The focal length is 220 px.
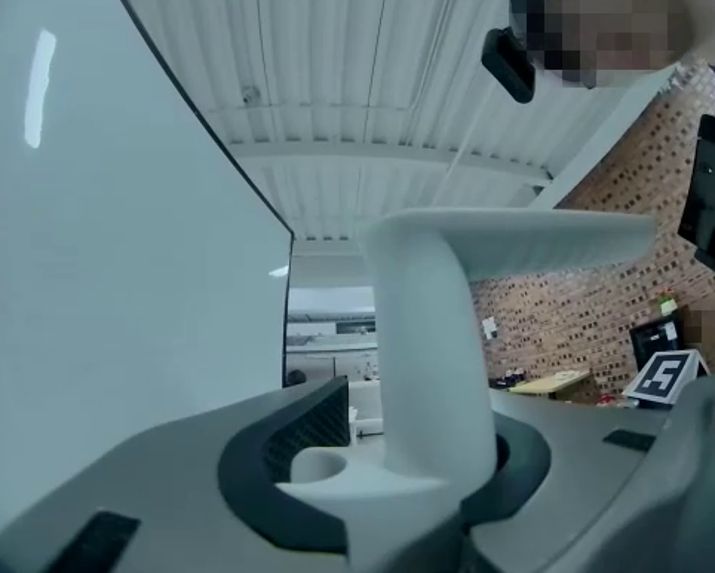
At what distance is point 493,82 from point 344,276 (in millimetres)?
3048

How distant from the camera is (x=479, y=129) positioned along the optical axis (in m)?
1.524

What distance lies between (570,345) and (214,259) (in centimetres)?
293.3

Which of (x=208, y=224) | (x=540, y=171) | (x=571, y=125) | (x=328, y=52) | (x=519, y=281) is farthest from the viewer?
(x=519, y=281)

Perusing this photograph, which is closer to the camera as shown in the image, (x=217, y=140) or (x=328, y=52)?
(x=217, y=140)

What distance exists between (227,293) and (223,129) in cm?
180.3

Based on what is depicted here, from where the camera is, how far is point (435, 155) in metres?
1.710

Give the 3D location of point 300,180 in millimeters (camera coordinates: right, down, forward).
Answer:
(-596, -1063, 2100)

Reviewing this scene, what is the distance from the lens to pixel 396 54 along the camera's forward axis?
997mm

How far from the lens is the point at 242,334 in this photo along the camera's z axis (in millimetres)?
555

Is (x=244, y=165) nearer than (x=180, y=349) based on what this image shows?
No

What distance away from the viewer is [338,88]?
1242 mm

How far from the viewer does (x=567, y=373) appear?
172.8cm

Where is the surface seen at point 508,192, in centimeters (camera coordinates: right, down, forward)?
(186.3, -114.3, 226.0)

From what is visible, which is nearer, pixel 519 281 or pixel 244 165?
pixel 244 165

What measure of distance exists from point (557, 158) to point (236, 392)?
125.17 inches

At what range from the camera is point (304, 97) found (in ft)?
4.248

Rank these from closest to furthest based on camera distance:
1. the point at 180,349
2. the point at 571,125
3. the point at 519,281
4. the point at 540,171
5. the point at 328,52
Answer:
the point at 180,349 < the point at 328,52 < the point at 571,125 < the point at 540,171 < the point at 519,281

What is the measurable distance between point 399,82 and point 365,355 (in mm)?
2981

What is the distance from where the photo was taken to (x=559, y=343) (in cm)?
189.6

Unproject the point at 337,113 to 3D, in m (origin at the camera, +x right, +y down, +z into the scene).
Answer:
(-0.182, -1.326, 1.438)

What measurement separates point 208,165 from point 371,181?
6.378 feet

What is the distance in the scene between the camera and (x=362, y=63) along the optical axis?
1068mm
